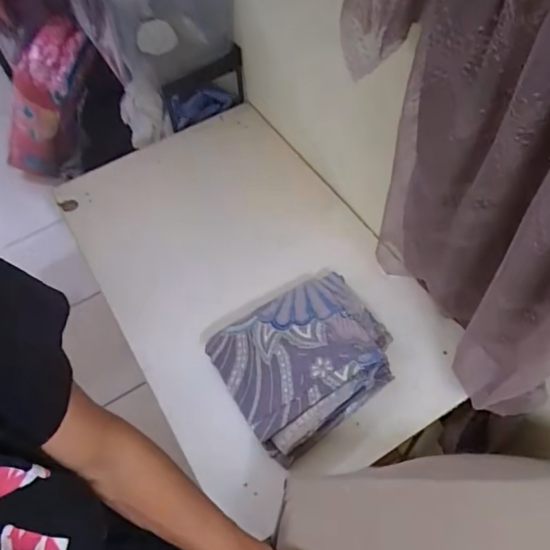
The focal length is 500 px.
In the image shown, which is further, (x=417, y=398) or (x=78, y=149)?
(x=78, y=149)

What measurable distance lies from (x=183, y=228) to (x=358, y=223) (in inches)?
19.70

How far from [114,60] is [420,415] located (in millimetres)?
881

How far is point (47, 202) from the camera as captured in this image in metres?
1.921

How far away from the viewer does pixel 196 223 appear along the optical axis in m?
1.283

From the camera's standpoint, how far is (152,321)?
4.654 ft

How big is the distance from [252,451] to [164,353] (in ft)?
2.446

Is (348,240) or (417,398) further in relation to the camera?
(348,240)

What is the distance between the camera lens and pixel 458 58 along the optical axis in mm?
511

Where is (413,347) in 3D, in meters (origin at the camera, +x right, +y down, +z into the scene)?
(0.235, 0.123, 0.839)

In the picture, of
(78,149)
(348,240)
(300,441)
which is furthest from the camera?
(78,149)

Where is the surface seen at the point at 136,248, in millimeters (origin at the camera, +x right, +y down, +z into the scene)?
(-381, -72, 1368)

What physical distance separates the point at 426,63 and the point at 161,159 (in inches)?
31.09

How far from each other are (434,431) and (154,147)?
883 mm

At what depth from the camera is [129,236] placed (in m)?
1.355

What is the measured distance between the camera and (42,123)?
1632 millimetres

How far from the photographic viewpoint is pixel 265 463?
0.733 meters

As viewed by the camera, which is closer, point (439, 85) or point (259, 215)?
point (439, 85)

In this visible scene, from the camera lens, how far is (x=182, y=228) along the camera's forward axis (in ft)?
4.292

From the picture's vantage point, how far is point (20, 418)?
0.407 metres

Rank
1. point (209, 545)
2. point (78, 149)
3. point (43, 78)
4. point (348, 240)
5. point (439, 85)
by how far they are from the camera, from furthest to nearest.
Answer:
point (78, 149) > point (43, 78) > point (348, 240) > point (439, 85) > point (209, 545)

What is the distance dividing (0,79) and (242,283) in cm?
142.6

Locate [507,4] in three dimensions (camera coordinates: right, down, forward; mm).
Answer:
(209, -243, 446)
